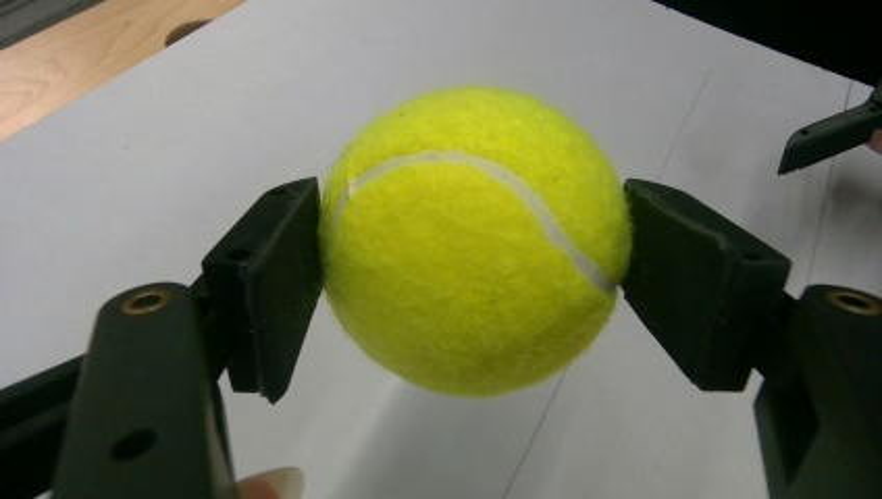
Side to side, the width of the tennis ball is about 3in.
